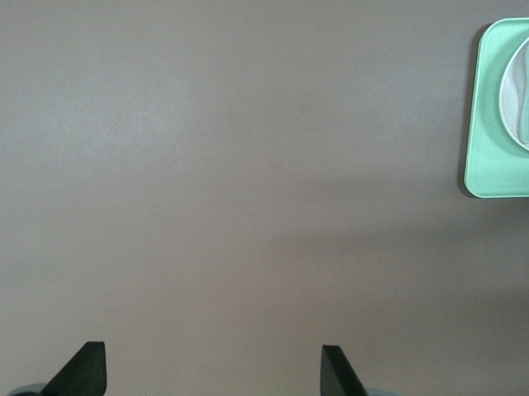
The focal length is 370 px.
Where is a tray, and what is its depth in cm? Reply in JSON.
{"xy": [501, 167], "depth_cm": 58.1}
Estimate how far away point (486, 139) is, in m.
0.572
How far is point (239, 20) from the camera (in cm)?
54.8
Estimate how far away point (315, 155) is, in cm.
58.8
